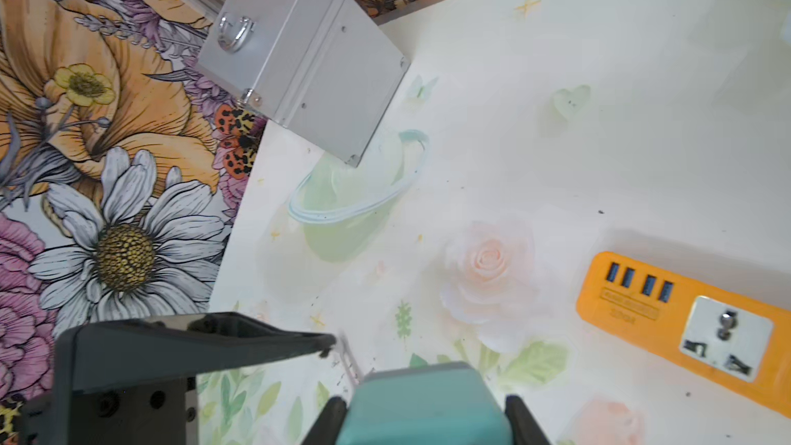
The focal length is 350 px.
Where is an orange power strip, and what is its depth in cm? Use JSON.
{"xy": [634, 305], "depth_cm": 22.6}
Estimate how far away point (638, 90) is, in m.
0.292
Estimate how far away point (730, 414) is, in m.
0.209
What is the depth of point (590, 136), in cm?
30.5
